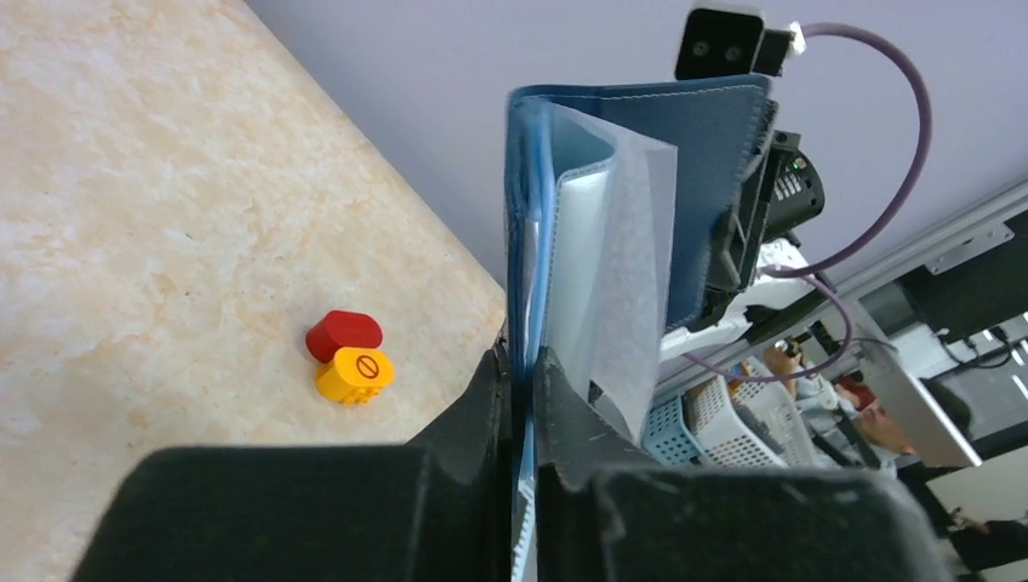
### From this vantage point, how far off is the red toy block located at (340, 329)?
46.9 centimeters

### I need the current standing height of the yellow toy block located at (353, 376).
3.3 centimeters

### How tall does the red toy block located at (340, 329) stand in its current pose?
3.4 centimeters

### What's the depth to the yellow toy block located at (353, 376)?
45.3 centimeters

